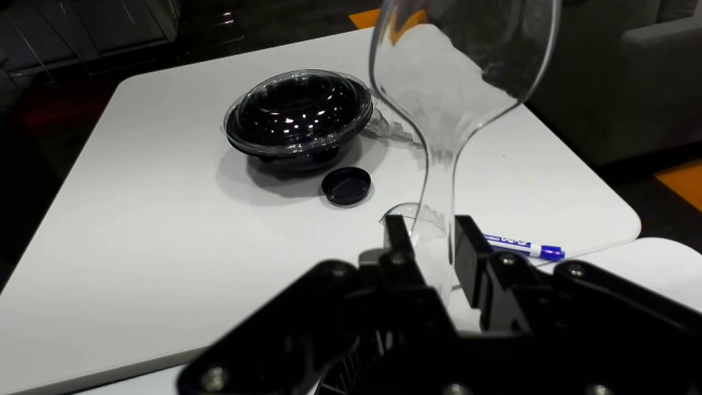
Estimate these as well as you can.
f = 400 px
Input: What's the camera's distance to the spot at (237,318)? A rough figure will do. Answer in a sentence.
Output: The estimated depth of the spot at (237,318) from the camera is 510 mm.
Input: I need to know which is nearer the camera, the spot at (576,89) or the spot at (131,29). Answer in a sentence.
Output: Of the spot at (576,89) and the spot at (131,29), the one in front from the camera's view is the spot at (576,89).
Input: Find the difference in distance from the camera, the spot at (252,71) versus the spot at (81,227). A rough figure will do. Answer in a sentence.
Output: Relative to the spot at (81,227), the spot at (252,71) is further back by 362 mm.
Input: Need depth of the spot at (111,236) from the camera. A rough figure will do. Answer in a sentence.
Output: From the lens, the spot at (111,236) is about 649 mm away.
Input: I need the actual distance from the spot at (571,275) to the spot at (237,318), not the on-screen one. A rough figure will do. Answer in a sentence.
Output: The spot at (571,275) and the spot at (237,318) sit about 464 mm from each other.
